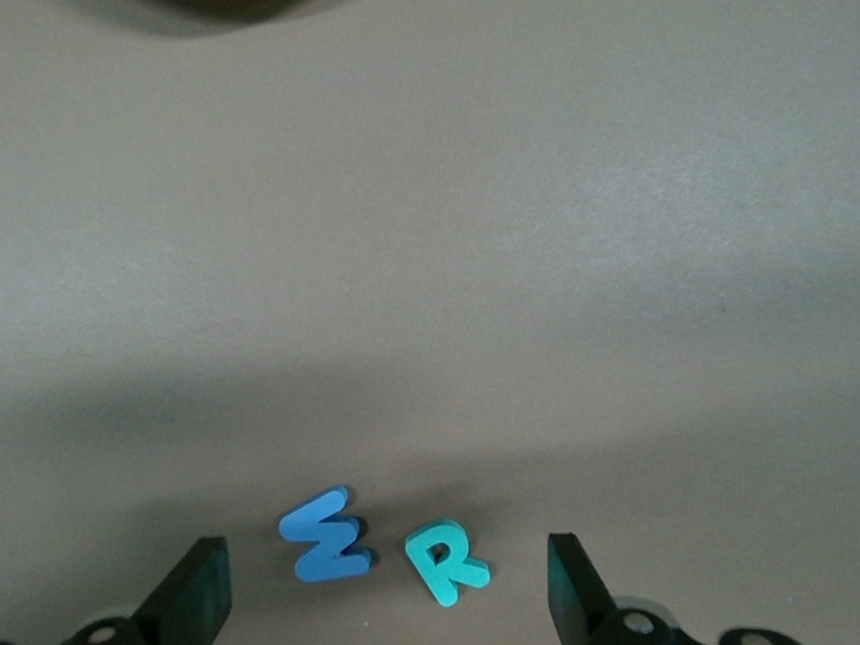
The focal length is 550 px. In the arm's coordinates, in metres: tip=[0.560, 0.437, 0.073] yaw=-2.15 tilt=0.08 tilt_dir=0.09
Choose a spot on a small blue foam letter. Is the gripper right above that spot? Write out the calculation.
Small blue foam letter: pixel (449, 568)
Spot straight below the gripper: (408, 470)
Gap right in the image ≈ 0.018 m
Gap up in the image ≈ -0.042 m
Image right, in the arm's axes = (cos(yaw), sin(yaw)) = (cos(-2.15), sin(-2.15)) = (-0.547, -0.837)
Image up, in the arm's axes = (-sin(yaw), cos(yaw)) = (0.837, -0.547)
Move = gap right × image right + gap up × image up = 0.018 × (-0.547, -0.837) + (-0.042) × (0.837, -0.547) = (-0.045, 0.008) m
New position = tip + move = (0.560, 0.437) + (-0.045, 0.008) = (0.515, 0.445) m
Length of the move = √((-0.045)² + 0.008²) = 0.046 m
Lined up (within 0.02 m)? 0.046 ≥ 0.02, so no
